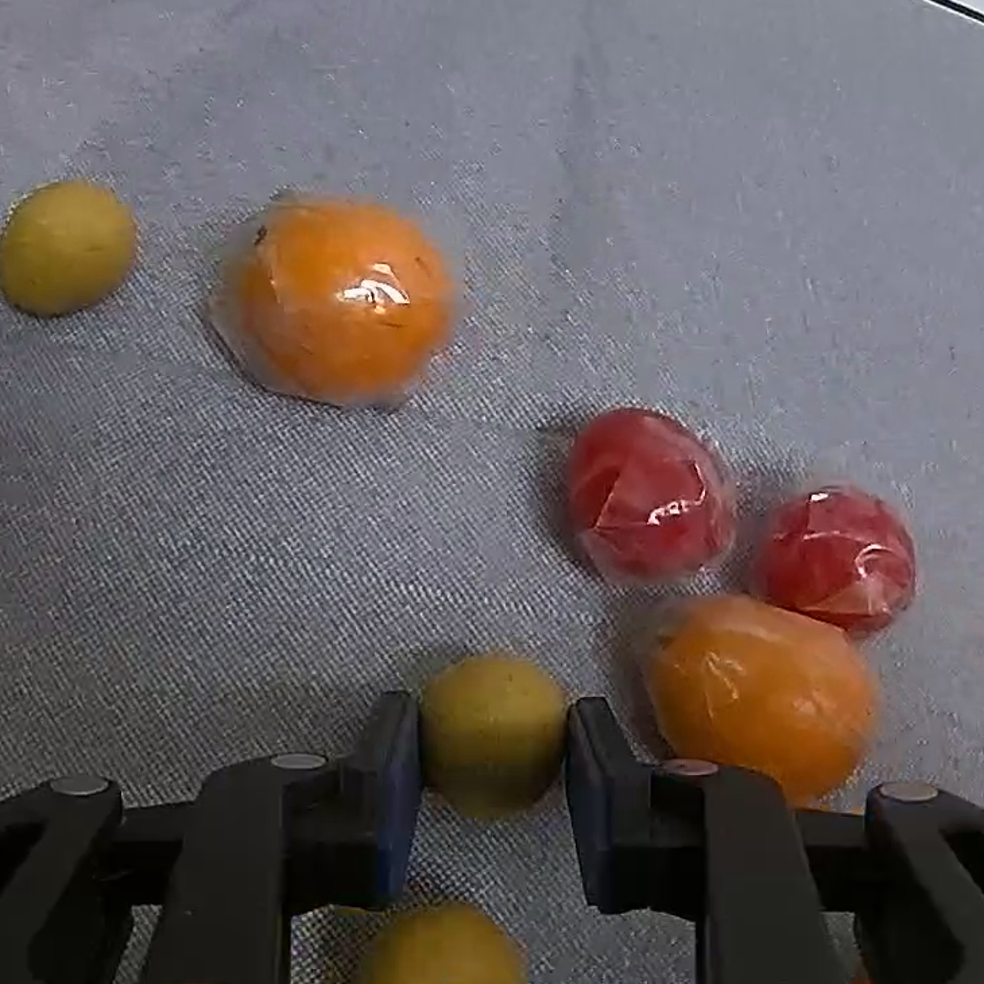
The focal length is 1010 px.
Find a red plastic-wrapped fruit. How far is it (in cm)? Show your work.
Pixel: (651, 511)
Endpoints: (651, 411), (651, 580)
Size in pixels = 580 − 411 = 169 px
True size ≈ 3.1 cm
Depth = focal length × true size ÷ size in pixels = 1010 × 3.1 ÷ 169 = 18.5 cm
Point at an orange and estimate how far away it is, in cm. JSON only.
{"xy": [748, 682], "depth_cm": 16.4}
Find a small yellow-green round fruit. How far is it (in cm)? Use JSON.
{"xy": [68, 244], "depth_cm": 18.0}
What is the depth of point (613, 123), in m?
0.24
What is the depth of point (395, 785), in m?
0.11
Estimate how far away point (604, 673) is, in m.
0.19
